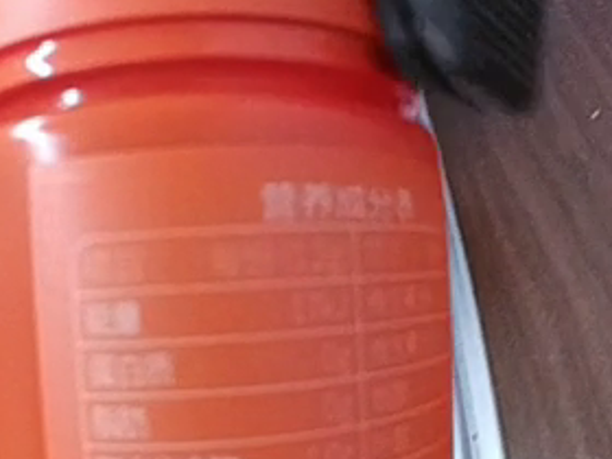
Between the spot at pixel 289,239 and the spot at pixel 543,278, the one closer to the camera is the spot at pixel 289,239.
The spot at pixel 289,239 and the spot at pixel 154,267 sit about 1.0 cm from each other.
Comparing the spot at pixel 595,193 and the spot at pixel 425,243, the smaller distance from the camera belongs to the spot at pixel 425,243.
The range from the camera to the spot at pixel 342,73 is 5.9 cm.
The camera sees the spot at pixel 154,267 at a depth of 5.2 cm.
